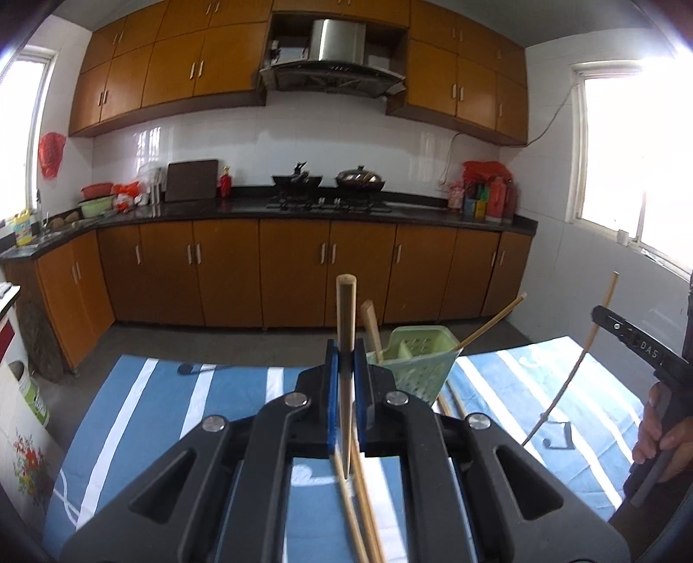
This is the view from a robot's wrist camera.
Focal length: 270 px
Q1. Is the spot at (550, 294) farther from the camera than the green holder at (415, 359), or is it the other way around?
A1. The spot at (550, 294)

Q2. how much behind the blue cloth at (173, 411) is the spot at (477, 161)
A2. 154 cm

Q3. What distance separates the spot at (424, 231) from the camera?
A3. 148 cm

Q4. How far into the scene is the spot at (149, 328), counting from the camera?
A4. 143 cm

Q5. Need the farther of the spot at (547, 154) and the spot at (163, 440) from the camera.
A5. The spot at (547, 154)

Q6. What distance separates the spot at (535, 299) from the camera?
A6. 164 cm

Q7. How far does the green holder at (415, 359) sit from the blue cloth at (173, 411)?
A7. 38 cm

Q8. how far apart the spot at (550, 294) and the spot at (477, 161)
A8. 122 cm

